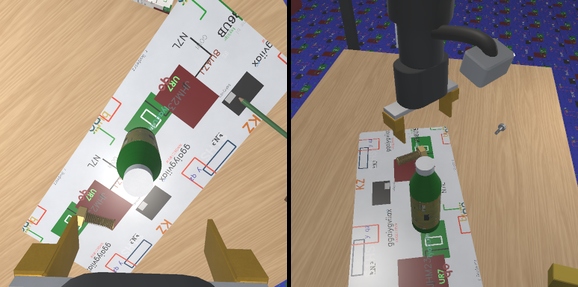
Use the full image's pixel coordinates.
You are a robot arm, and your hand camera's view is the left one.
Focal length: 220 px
the pen @ [263, 116] distance from lens = 36.3 cm
the surface at [61, 25] camera depth = 33.9 cm
the bottle @ [139, 161] distance from viewpoint = 23.6 cm
Euclidean distance the bottle @ [139, 161] to the pen @ [263, 116] = 24.4 cm
